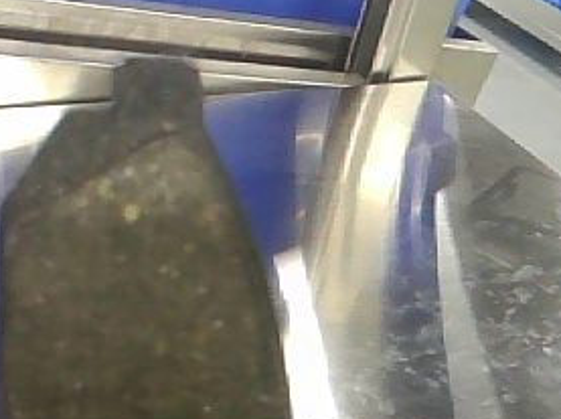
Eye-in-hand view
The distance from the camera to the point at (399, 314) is 58.3 centimeters.
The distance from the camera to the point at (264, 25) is 82.9 centimeters.
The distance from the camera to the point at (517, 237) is 68.8 centimeters.
